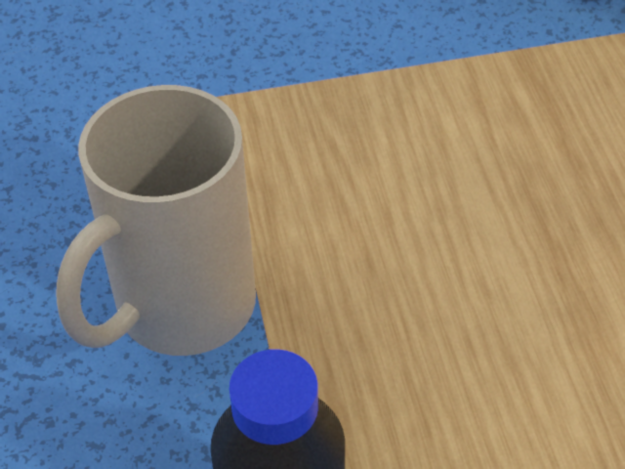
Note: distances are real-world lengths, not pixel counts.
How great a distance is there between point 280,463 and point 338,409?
138mm

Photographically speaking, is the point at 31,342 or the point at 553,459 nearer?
the point at 553,459

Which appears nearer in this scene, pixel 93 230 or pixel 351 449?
pixel 93 230

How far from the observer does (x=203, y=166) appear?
547 millimetres

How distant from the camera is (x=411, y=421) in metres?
0.530

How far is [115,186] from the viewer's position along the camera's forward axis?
53.8 centimetres

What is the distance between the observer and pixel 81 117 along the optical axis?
0.661 metres

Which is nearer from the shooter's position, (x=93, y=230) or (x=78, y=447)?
(x=93, y=230)

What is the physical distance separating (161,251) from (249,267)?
0.063 m

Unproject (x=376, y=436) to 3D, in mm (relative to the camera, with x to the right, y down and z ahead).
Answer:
(29, 92, 526)

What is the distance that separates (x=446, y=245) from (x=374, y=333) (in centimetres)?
6.7

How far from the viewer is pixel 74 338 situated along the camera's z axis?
50.7cm

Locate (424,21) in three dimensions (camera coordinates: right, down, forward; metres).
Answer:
(0.069, -0.131, 0.711)

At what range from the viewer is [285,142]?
2.118 ft

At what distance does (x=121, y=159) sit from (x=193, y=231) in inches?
2.59

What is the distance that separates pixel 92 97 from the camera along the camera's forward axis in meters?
0.672

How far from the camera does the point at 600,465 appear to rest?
1.689ft
